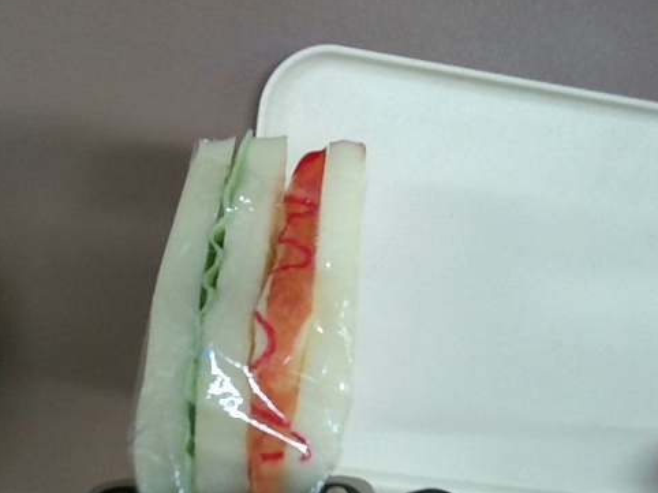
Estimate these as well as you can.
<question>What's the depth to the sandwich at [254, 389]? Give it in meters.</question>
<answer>About 0.111 meters.</answer>
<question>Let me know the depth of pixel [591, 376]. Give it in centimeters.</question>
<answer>About 32.8 centimeters.</answer>
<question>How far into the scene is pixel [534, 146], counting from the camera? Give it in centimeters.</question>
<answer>About 29.1 centimeters.</answer>
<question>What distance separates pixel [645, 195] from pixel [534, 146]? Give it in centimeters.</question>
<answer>About 7.0 centimeters.</answer>
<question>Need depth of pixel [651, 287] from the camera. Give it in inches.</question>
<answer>About 12.4 inches.</answer>
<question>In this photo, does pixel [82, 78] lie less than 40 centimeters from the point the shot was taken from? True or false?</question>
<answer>True.</answer>
